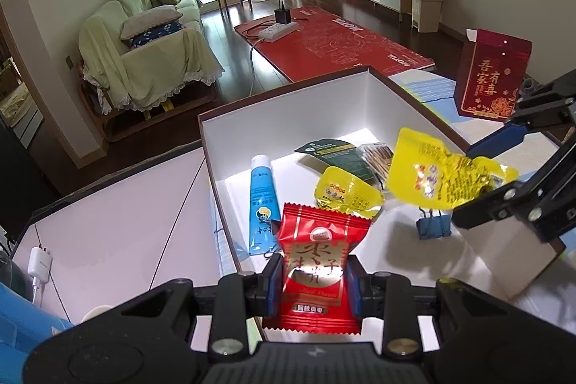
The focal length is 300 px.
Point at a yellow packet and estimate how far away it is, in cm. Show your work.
Location: (340, 190)
Edge pixels: (318, 183), (380, 208)
Size in pixels = sqrt((380 - 318)^2 + (208 - 183)^2) = 67 px
Real size ≈ 8.1 cm
Depth = focal length * real size / size in pixels = 300 * 8.1 / 67 = 36.3 cm
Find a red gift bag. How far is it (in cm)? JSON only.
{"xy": [494, 63], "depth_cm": 39.7}
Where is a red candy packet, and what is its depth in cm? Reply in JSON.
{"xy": [317, 239], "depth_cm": 16.2}
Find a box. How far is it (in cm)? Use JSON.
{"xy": [355, 105], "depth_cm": 43.6}
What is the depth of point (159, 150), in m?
1.665
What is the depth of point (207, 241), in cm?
36.8
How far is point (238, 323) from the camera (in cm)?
7.1
